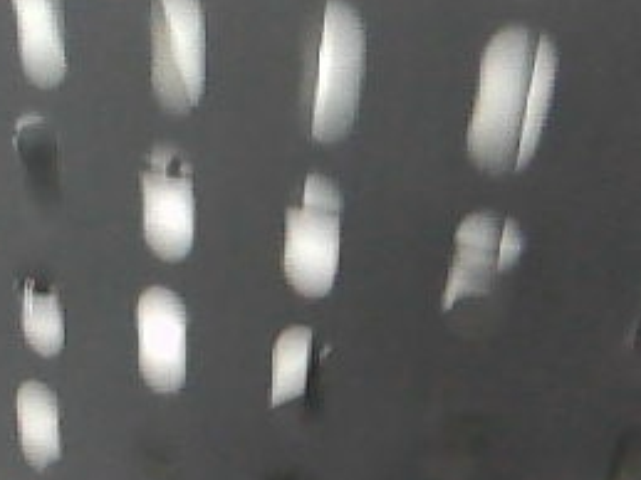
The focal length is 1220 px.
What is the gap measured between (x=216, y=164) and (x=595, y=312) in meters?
0.041

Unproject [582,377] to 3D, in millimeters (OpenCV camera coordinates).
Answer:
(25, 14, 123)

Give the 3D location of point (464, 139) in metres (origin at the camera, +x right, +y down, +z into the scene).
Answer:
(0.014, -0.010, 0.121)

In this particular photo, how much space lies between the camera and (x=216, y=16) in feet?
0.413

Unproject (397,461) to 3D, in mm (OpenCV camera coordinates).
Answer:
(8, 24, 133)

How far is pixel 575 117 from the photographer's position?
117 millimetres

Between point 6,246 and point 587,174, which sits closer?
point 587,174

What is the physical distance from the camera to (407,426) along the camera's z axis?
13.2 cm

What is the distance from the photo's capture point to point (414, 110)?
0.122 metres

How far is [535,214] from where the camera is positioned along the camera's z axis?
12.1 centimetres

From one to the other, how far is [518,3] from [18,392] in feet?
0.251

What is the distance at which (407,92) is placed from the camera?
0.122 metres

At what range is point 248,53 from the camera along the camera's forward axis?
0.126 meters

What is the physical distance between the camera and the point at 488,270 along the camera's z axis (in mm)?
124

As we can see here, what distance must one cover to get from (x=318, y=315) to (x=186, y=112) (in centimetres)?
2.6

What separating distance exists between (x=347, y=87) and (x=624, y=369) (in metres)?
0.038

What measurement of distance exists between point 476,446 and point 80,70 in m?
0.059

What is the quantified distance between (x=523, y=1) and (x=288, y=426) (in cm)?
5.2

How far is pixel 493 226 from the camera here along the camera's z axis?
0.122m
